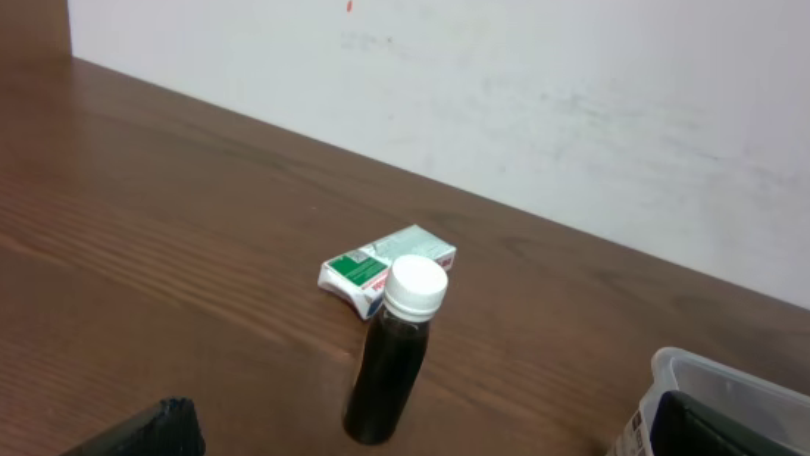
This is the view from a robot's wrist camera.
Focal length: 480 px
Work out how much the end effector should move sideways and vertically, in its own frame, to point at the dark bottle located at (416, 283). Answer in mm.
1 mm to the right, 44 mm down.
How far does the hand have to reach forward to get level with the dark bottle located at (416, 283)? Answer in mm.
129 mm.
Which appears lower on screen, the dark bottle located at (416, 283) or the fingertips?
The fingertips.
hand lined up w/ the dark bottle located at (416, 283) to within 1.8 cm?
No.
